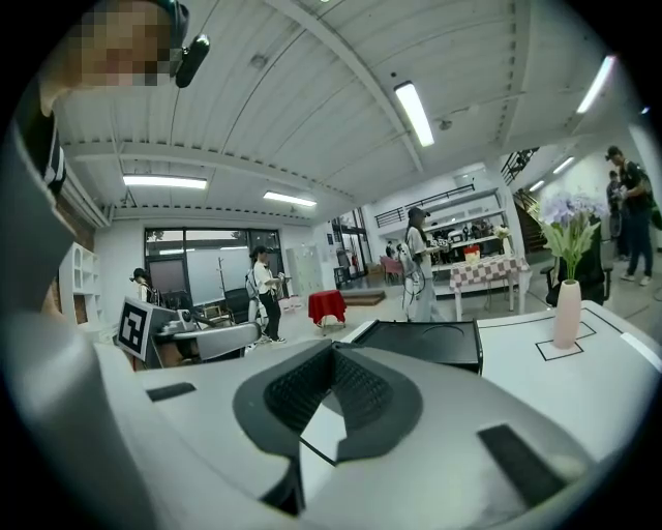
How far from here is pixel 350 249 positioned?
6.228 metres

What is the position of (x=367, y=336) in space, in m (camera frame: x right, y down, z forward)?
(0.085, 0.173, 0.333)

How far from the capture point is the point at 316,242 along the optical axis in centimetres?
543.8

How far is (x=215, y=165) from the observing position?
1.693m

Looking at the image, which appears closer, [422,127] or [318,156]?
[422,127]

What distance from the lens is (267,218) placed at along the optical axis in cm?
425.3

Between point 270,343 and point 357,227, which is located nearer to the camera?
point 270,343

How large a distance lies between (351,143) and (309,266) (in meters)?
3.416

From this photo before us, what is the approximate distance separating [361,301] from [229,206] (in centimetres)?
399.0

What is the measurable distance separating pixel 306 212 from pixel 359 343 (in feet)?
15.720

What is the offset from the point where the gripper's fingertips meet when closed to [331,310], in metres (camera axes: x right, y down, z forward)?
(0.019, 0.719, 2.314)

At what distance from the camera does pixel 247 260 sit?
13.194 feet

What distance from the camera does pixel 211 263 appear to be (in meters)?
3.341

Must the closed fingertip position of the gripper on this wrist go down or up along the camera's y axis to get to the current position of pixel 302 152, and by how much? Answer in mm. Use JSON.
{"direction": "up", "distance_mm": 1803}

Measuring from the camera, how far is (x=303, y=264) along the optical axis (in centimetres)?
454.1

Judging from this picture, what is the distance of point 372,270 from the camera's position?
676.1 cm

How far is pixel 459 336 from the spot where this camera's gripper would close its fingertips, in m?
0.287

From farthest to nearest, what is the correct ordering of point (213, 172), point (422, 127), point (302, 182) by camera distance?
point (302, 182) > point (213, 172) > point (422, 127)

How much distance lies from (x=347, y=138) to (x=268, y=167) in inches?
53.94

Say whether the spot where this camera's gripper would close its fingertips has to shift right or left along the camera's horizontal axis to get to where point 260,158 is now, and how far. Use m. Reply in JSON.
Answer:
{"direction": "left", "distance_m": 1.111}

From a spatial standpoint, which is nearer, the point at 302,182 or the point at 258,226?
the point at 302,182

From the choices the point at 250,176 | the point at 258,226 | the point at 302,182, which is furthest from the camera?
the point at 258,226

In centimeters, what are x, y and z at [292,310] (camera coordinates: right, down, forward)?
(-105.5, 132.6, 410.0)

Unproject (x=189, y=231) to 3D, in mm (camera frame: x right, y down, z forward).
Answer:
(-3444, -740, 3012)

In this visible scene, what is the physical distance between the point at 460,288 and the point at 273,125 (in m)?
3.002

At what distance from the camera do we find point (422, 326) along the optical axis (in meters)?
0.309

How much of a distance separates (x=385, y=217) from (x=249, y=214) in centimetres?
548.1
